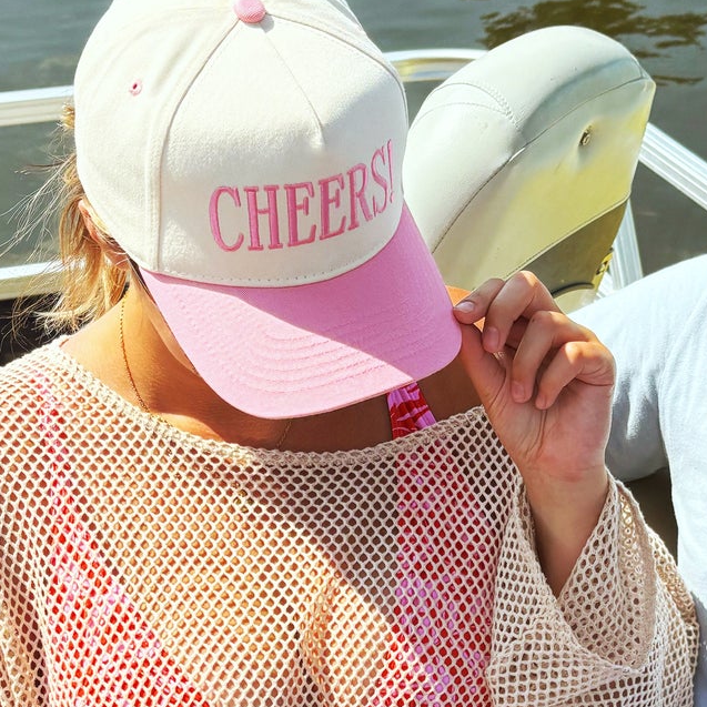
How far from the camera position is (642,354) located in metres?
1.88

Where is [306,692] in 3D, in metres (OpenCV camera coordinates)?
(-0.04, 0.32, 1.49)

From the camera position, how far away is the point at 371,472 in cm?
152

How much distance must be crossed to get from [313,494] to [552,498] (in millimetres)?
231

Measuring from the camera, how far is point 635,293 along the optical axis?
1.94 meters

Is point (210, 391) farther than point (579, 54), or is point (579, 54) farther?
point (579, 54)

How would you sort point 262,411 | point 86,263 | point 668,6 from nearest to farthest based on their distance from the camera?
1. point 262,411
2. point 86,263
3. point 668,6

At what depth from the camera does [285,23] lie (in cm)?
139

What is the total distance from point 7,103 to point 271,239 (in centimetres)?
159

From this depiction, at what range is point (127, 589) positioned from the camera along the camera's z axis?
4.88ft

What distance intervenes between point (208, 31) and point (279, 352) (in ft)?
0.93

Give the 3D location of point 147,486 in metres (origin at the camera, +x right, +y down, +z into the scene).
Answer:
(-0.19, 0.13, 1.50)

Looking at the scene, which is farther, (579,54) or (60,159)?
(579,54)

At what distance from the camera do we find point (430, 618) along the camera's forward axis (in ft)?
4.98

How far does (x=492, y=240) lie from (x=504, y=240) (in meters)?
0.03

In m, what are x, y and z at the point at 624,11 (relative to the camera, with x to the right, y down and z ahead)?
(1.98, -2.51, 11.23)

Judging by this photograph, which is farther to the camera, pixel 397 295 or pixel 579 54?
pixel 579 54

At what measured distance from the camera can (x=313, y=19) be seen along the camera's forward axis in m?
1.41

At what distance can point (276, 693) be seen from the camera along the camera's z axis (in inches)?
58.0

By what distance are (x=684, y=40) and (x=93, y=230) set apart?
9844 millimetres

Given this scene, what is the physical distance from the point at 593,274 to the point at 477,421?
1028 mm

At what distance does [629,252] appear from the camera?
2.87m

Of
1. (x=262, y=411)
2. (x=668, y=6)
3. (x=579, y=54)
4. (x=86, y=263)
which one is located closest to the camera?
(x=262, y=411)
